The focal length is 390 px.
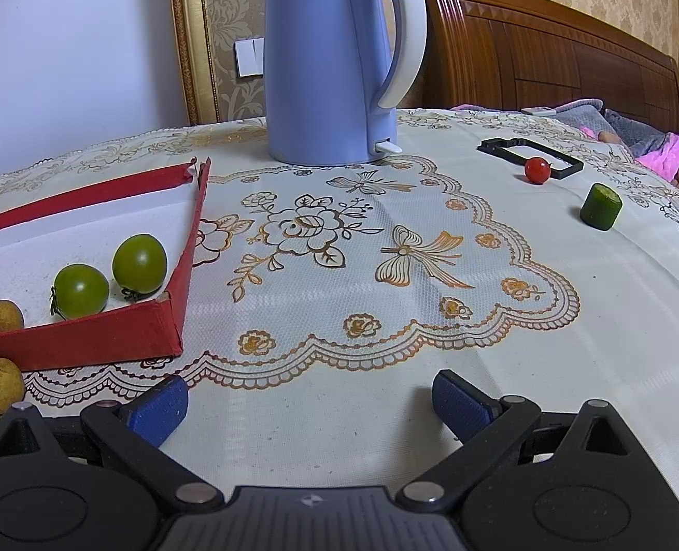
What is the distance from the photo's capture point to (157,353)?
16.9 centimetres

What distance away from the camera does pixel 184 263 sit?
18.2cm

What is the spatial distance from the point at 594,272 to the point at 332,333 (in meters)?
0.183

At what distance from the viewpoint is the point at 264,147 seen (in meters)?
0.445

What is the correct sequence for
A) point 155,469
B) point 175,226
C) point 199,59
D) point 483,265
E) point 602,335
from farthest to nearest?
point 199,59, point 175,226, point 483,265, point 602,335, point 155,469

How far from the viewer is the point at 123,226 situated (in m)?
0.281

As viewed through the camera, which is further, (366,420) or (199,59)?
(199,59)

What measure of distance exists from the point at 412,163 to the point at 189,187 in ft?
0.722

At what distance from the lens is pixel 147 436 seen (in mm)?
92

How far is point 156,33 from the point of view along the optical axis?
718mm

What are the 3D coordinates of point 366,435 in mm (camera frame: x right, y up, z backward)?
(11, -60, -138)

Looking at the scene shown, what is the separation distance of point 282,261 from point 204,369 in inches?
3.62

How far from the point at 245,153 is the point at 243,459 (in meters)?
0.378

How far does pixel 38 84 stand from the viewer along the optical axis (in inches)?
25.61

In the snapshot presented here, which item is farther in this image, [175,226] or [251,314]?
[175,226]

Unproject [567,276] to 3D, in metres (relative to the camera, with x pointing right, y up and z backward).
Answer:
(0.147, 0.000, -0.218)

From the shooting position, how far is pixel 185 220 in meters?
0.282
